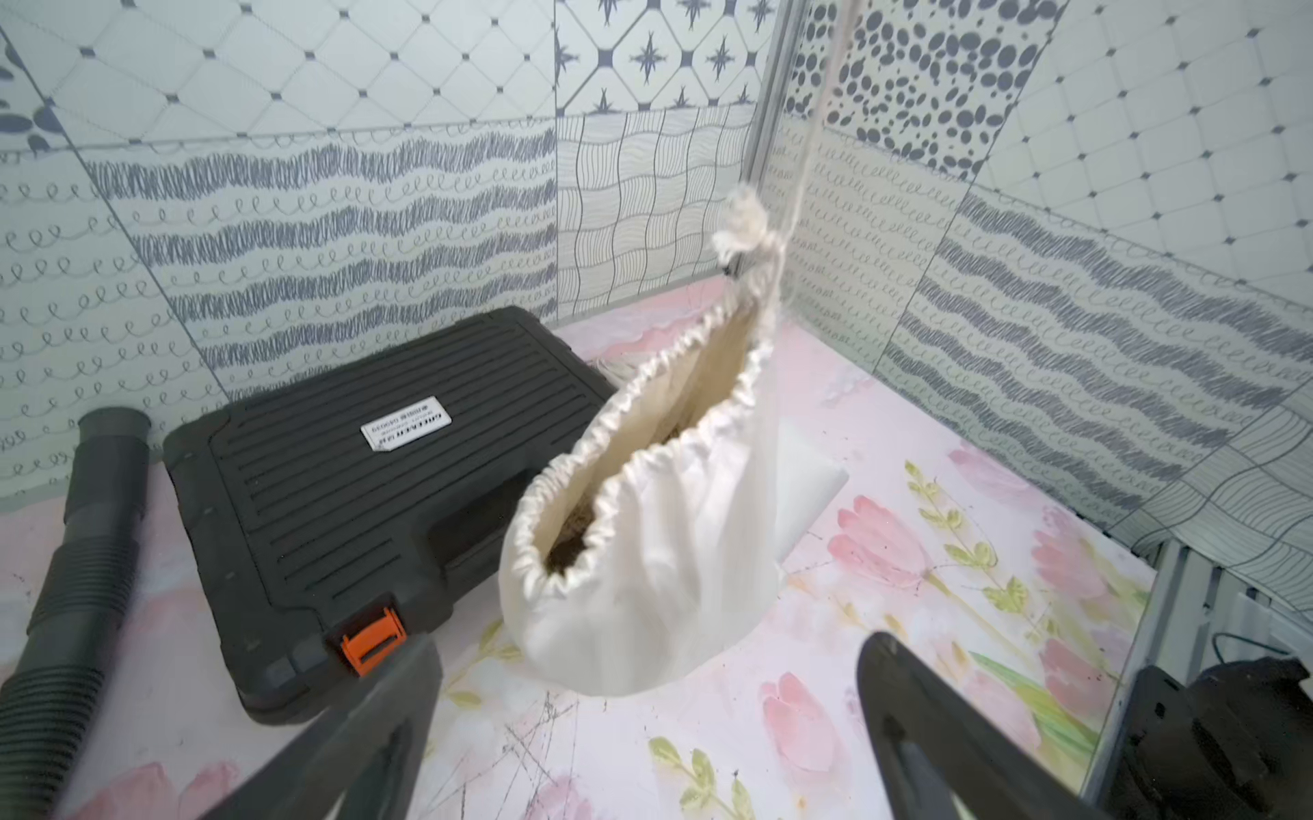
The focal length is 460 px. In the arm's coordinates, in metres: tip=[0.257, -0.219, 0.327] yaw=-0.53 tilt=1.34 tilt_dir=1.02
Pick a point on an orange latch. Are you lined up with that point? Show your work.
Orange latch: pixel (371, 644)
Going straight down, the gripper lands: below the image
Gap right in the image ≈ -0.177 m
Gap up in the image ≈ 0.104 m
Image right, in the arm's axes = (cos(yaw), sin(yaw)) = (cos(-0.53), sin(-0.53)) = (0.863, -0.506)
Image up, in the arm's axes = (-sin(yaw), cos(yaw)) = (0.506, 0.863)
Move = gap right × image right + gap up × image up = -0.177 × (0.863, -0.506) + 0.104 × (0.506, 0.863) = (-0.100, 0.179) m
Goal = tip + move = (0.257, -0.219) + (-0.100, 0.179) = (0.157, -0.040) m
Length of the move = √((-0.100)² + 0.179²) = 0.205 m
Lined up (within 0.02 m)? 0.205 ≥ 0.02, so no
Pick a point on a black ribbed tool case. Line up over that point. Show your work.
Black ribbed tool case: pixel (344, 525)
Going straight down, the gripper lands: below the image
Gap right in the image ≈ -0.220 m
Gap up in the image ≈ 0.174 m
Image right, in the arm's axes = (cos(yaw), sin(yaw)) = (cos(-0.53), sin(-0.53)) = (0.863, -0.506)
Image up, in the arm's axes = (-sin(yaw), cos(yaw)) = (0.506, 0.863)
Move = gap right × image right + gap up × image up = -0.220 × (0.863, -0.506) + 0.174 × (0.506, 0.863) = (-0.102, 0.261) m
Goal = tip + move = (0.257, -0.219) + (-0.102, 0.261) = (0.155, 0.042) m
Length of the move = √((-0.102)² + 0.261²) = 0.280 m
Already lined up (within 0.02 m)? 0.280 ≥ 0.02, so no
